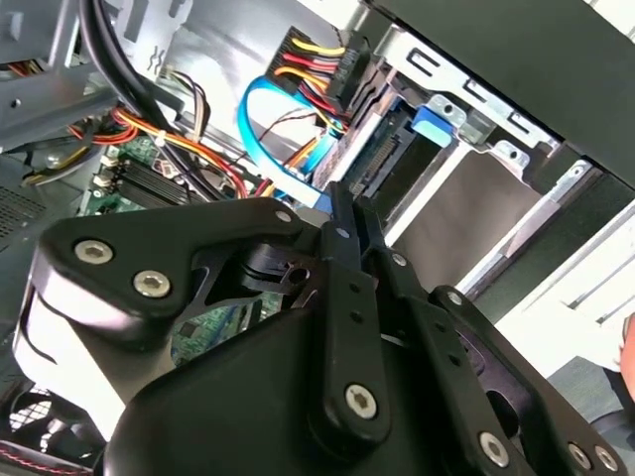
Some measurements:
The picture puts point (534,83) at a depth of 5.5 in.
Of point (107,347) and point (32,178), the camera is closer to point (107,347).
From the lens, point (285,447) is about 2.3 in away.
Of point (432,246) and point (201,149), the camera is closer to point (201,149).
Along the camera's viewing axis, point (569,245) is 6.6 in out.
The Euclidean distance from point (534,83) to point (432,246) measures 6.2 in.
